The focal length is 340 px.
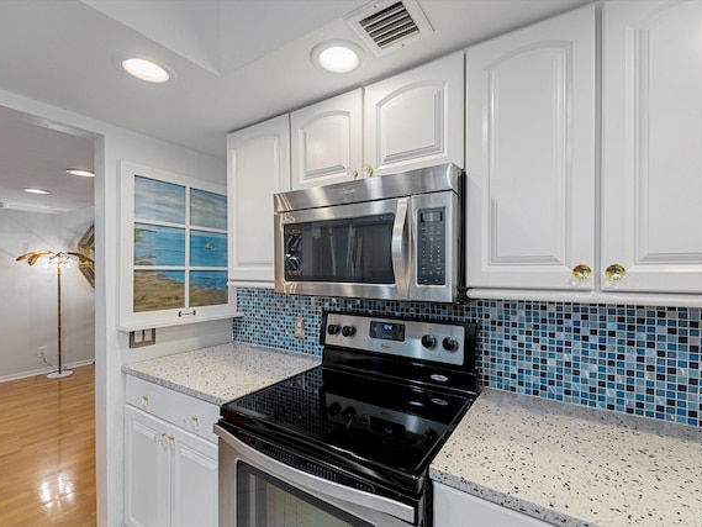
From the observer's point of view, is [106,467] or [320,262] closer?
[320,262]

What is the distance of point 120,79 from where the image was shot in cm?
133

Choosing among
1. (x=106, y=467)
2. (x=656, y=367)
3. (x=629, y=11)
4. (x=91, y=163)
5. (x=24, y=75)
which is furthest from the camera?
(x=91, y=163)

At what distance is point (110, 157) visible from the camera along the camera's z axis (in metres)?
1.75

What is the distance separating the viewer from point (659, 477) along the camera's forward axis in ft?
2.45

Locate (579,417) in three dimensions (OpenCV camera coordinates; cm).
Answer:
(72, 49, 106)

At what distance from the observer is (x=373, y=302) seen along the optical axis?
1609 millimetres

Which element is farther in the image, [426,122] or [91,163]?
[91,163]

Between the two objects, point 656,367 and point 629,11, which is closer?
point 629,11

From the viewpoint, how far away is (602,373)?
1.12m

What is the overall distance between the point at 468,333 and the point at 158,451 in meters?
1.46

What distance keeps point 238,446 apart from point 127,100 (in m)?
1.46

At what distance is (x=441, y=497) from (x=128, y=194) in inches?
73.6

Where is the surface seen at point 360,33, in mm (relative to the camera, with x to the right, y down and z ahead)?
(32, -711, 1067)

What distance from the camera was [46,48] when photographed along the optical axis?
114 cm

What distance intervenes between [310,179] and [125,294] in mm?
1121

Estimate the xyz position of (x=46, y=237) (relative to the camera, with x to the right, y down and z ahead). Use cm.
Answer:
(-409, -35, 479)

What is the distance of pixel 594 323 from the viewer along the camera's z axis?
1132mm

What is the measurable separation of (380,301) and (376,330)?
145 millimetres

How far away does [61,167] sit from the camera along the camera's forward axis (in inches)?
108

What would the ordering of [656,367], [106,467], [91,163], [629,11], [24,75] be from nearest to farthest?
[629,11] < [656,367] < [24,75] < [106,467] < [91,163]

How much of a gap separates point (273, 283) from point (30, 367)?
4926 mm

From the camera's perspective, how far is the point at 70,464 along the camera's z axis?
2548 millimetres
